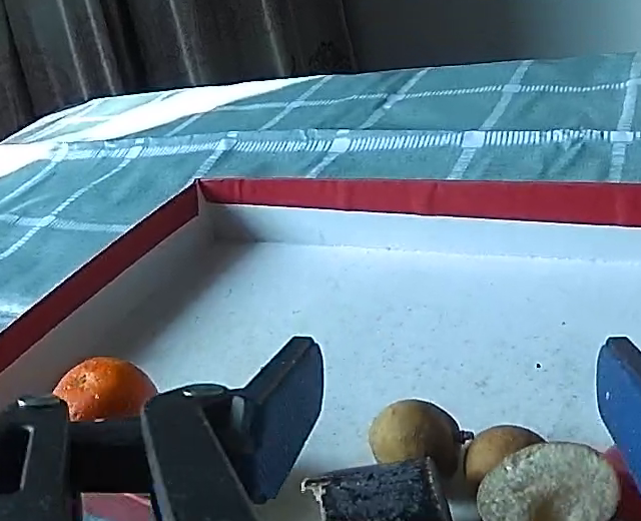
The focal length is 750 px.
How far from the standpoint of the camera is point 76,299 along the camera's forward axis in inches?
13.16

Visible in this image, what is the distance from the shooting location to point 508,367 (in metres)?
0.26

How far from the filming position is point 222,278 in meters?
0.37

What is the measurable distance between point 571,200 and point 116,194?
1.064 ft

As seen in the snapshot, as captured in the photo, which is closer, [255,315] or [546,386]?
[546,386]

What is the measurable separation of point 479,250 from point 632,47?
2.847ft

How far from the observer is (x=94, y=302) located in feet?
1.12

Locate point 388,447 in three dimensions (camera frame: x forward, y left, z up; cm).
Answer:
(21.2, -1.8, -5.4)

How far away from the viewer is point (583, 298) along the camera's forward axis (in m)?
0.28

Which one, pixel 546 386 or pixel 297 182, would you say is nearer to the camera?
pixel 546 386

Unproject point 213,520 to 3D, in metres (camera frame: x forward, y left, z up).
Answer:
(0.070, 0.011, -0.025)

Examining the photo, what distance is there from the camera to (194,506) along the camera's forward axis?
7.2 cm

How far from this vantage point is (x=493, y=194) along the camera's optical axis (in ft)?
1.03

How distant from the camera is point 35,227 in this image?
19.36 inches

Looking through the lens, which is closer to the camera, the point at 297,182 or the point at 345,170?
the point at 297,182

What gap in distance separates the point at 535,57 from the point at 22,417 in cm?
118.3

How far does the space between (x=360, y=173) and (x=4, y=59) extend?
703mm
